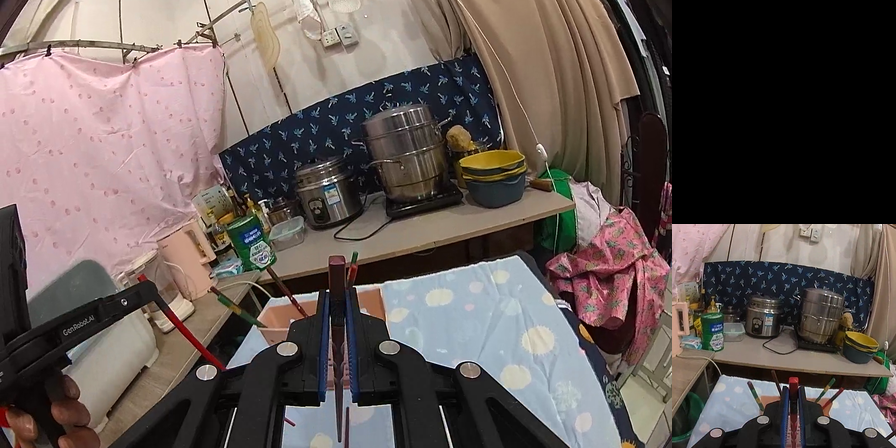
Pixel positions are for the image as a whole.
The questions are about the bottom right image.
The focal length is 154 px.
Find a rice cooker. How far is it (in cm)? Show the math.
Location: (763, 318)
Endpoints: (761, 337), (766, 296)
Span in the image = √((766 − 761)² + (337 − 296)²) = 41 px
Real span ≈ 26.3 cm
Depth = focal length × real span / span in the image = 154 × 26.3 / 41 = 98.8 cm
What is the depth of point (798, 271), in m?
1.058
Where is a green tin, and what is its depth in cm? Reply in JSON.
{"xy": [712, 332], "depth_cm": 66.6}
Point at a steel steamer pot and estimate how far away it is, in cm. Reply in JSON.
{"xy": [823, 315], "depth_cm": 85.6}
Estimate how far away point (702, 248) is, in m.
0.763
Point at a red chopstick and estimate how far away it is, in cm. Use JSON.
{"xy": [793, 388], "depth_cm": 10.9}
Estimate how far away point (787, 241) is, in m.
1.039
